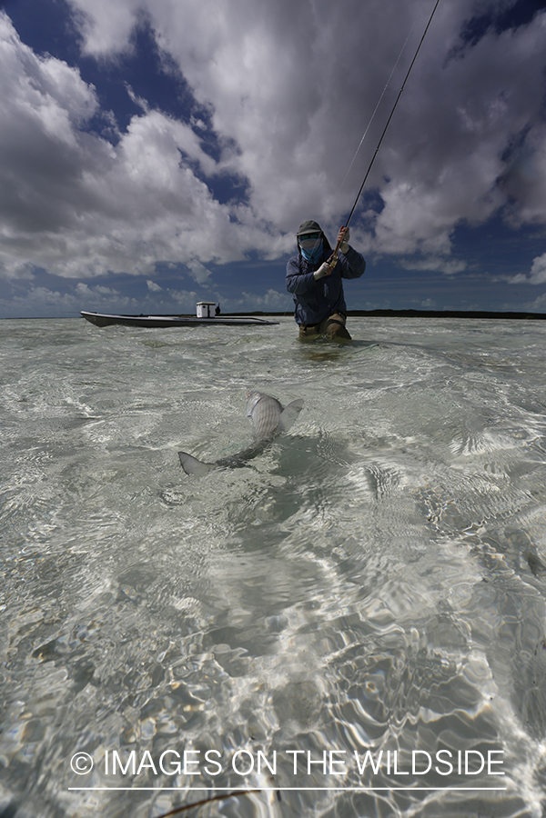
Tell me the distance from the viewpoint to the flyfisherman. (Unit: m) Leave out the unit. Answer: 4.82
